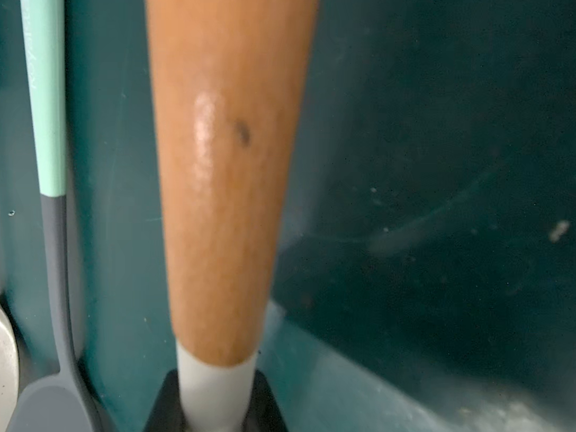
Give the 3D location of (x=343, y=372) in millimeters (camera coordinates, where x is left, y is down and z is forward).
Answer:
(-14, 40, 106)

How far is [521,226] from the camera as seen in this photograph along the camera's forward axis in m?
0.078

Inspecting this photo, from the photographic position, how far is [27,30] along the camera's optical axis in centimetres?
11.3

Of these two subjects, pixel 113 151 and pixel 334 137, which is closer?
pixel 334 137

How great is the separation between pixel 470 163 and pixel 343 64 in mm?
31

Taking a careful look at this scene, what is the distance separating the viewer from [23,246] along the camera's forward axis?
182 millimetres

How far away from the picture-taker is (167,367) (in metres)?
0.144

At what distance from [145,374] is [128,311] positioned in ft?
0.095

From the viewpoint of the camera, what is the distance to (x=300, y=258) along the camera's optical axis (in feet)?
0.332

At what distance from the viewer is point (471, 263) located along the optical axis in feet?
0.273

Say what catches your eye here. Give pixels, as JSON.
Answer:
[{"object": "wooden handle", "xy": [231, 105]}]

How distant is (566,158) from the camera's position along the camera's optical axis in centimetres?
7.2

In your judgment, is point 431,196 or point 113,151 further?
point 113,151

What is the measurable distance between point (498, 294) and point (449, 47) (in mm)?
46

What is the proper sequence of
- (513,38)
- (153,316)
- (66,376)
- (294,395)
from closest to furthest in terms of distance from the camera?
(513,38)
(294,395)
(153,316)
(66,376)

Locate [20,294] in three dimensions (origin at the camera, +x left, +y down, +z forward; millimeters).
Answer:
(173, 48, 204)

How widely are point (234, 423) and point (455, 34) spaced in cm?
8.1

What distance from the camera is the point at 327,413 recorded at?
0.371 ft
